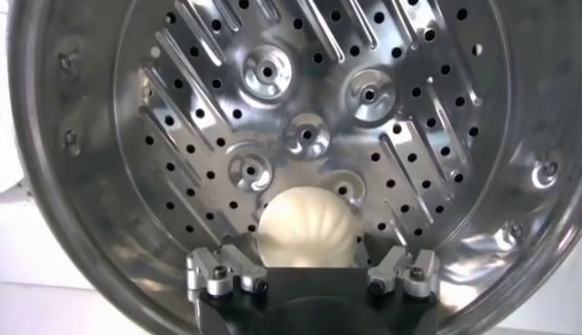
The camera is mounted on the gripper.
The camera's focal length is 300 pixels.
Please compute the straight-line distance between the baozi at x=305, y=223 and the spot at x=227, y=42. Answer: 14 centimetres
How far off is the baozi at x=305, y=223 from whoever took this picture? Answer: 23 centimetres
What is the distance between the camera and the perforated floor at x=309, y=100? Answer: 21 centimetres
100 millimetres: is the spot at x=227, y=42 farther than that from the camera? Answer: Yes
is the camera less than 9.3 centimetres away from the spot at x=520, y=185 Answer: No
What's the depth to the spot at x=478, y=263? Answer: 20 centimetres
